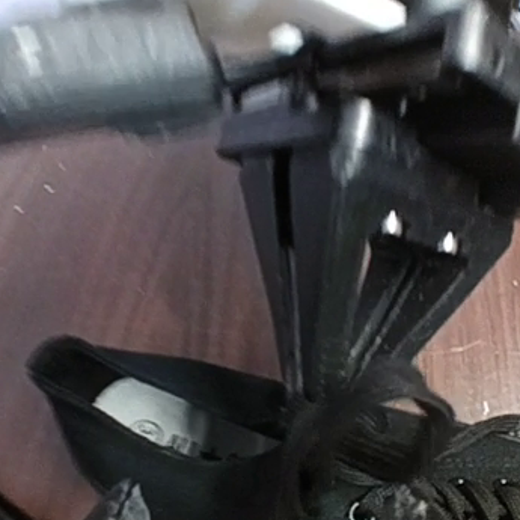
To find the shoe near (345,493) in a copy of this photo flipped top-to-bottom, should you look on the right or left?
Right
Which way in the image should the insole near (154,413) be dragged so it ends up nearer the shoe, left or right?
Right
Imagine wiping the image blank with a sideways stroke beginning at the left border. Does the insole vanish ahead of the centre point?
Yes
